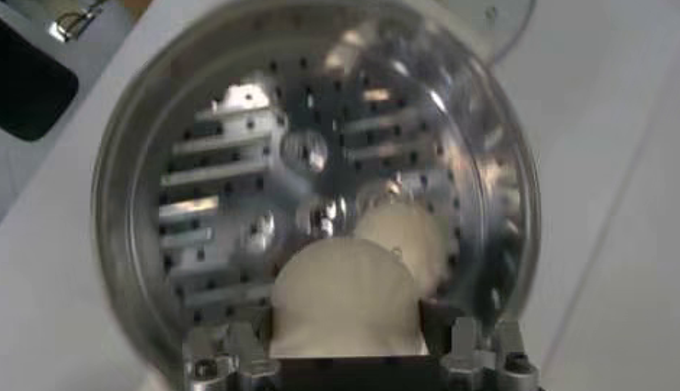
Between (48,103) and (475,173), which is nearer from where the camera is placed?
(475,173)

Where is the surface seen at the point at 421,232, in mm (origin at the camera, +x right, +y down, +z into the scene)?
(60, 27, 354)

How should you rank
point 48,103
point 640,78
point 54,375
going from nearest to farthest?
1. point 54,375
2. point 640,78
3. point 48,103

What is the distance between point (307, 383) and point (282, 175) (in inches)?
9.29

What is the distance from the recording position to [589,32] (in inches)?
24.31

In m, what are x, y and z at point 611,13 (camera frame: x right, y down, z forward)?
(0.352, -0.235, 0.627)

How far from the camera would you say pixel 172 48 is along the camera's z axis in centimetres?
30.5

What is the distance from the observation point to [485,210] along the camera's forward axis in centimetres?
37.7

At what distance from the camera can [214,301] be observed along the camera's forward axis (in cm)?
35.3

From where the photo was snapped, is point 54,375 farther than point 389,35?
Yes

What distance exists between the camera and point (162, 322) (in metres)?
0.33

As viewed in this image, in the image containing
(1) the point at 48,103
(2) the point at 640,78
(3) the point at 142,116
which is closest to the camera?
(3) the point at 142,116

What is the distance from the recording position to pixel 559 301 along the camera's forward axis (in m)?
0.57

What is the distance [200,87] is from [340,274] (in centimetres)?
20.9

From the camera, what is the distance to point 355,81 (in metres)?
0.40

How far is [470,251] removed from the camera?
1.248 feet

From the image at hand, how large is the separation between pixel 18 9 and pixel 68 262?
826mm

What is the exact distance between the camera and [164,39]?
20.75 inches

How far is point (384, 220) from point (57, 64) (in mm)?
903

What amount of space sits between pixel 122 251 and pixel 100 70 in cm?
86.2

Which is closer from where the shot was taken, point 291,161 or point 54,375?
point 291,161

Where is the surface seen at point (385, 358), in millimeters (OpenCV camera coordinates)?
(16, 57, 166)

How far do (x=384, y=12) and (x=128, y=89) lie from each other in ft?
0.58
